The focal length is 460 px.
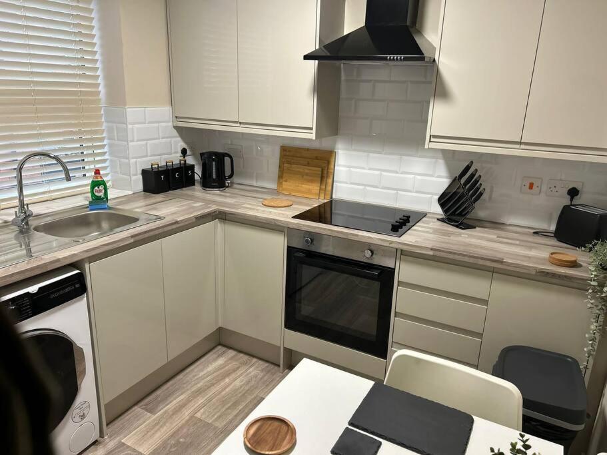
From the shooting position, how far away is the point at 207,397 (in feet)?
8.11

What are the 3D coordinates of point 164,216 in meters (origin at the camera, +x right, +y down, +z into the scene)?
(-0.72, -0.05, 2.37)

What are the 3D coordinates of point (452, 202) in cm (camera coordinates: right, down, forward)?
(77, -13, 240)

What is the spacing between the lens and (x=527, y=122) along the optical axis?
2.01 m

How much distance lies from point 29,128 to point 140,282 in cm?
104

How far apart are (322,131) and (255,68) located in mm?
524

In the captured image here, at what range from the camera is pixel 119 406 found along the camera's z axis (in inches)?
90.0

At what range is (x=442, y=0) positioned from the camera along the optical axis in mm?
2074

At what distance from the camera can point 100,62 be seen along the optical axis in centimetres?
272

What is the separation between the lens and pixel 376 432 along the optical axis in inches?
44.7

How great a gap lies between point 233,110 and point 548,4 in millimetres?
1675

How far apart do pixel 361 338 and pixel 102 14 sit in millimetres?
2305

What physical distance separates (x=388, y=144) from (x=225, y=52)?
109 cm

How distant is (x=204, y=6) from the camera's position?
268 centimetres

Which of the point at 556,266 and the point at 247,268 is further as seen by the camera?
the point at 247,268

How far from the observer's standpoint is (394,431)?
1.14 m

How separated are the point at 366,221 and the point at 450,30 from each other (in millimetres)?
988

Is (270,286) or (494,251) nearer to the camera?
(494,251)

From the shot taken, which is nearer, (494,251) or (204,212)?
(494,251)

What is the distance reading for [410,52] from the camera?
1985mm

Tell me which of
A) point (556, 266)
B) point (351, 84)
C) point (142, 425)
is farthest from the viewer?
point (351, 84)

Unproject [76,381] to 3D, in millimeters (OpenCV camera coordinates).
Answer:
(-941, 637, 1905)

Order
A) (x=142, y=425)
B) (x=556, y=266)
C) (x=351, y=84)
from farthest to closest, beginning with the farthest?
(x=351, y=84) > (x=142, y=425) > (x=556, y=266)
